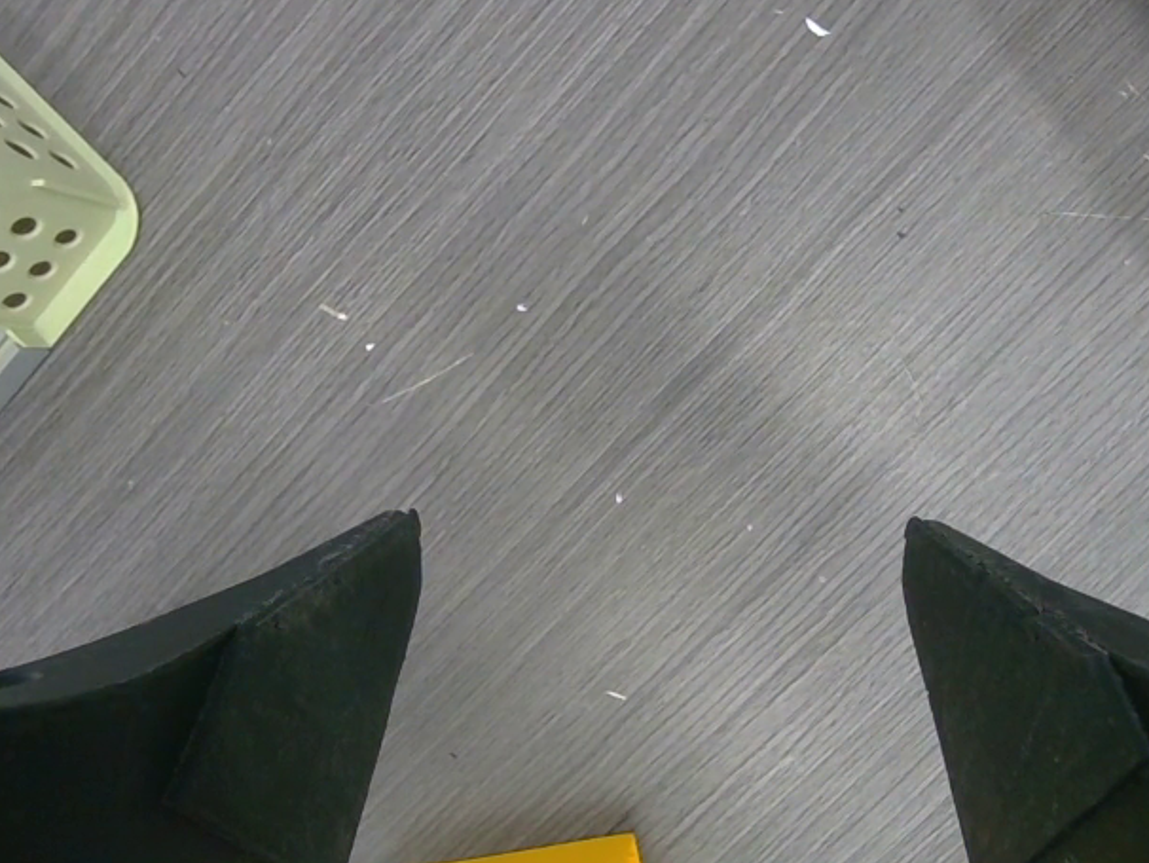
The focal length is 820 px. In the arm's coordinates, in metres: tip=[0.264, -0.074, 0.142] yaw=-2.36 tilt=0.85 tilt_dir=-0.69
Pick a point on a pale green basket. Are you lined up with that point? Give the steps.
Pale green basket: at (0, 203)
Going straight down, the gripper lands at: (705, 481)
Error right in the picture ≈ -0.213 m
Error up in the picture ≈ 0.086 m
Picture right, in the arm's axes = (cos(yaw), sin(yaw)) = (cos(-2.36), sin(-2.36)) = (-0.710, -0.704)
Picture up, in the arm's axes = (-sin(yaw), cos(yaw)) = (0.704, -0.710)
Move = error right × picture right + error up × picture up = -0.213 × (-0.710, -0.704) + 0.086 × (0.704, -0.710) = (0.212, 0.089) m
Goal = tip + move = (0.264, -0.074) + (0.212, 0.089) = (0.476, 0.015) m
Distance to move = √(0.212² + 0.089²) = 0.230 m
Lined up (within 0.02 m)? 0.230 ≥ 0.02, so no
